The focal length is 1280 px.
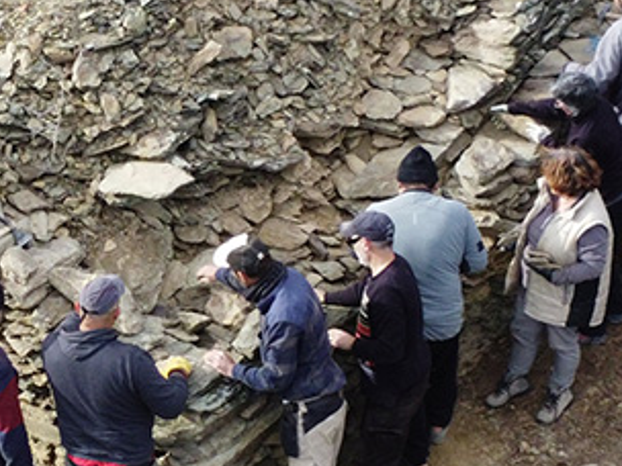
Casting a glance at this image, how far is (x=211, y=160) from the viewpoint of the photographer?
6959 millimetres

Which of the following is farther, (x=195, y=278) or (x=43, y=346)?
(x=195, y=278)

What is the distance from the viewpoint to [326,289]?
684 centimetres

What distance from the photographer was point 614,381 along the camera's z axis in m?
7.28

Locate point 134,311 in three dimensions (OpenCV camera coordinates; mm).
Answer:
(-873, 388, 6259)

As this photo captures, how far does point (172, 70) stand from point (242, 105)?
1.48 feet

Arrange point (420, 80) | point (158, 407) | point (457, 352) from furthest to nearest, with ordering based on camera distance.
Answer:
point (420, 80)
point (457, 352)
point (158, 407)

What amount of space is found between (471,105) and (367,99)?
0.61 metres

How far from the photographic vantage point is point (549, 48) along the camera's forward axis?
8087 millimetres

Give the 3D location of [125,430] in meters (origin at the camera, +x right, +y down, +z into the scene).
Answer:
(-0.80, 0.85, 5.47)

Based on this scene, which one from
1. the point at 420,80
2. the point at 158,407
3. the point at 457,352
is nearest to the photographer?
the point at 158,407

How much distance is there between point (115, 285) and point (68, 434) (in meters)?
0.72

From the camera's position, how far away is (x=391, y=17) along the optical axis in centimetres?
789

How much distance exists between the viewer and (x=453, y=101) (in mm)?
7539

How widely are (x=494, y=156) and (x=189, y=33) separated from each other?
186 centimetres

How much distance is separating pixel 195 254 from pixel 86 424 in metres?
1.67

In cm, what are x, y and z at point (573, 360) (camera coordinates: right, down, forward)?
(142, 69, 697)

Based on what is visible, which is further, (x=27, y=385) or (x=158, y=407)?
(x=27, y=385)

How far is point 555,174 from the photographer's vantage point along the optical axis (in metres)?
6.29

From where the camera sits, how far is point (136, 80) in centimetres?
689

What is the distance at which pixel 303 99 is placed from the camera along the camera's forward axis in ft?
24.2

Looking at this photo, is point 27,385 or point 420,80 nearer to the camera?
point 27,385

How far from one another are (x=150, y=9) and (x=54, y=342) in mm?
2316
